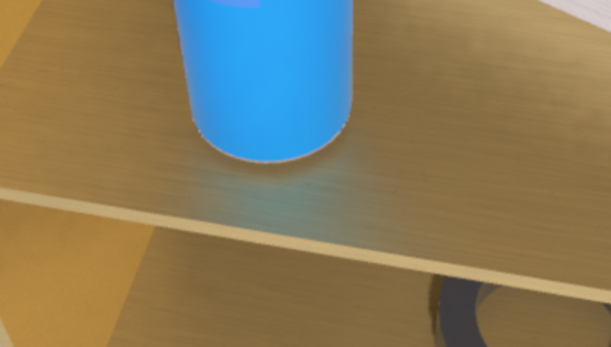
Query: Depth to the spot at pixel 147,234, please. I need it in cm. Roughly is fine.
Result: 55
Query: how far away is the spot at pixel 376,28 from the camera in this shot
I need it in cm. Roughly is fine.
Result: 36
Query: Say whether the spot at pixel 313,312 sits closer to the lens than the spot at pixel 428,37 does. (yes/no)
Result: No
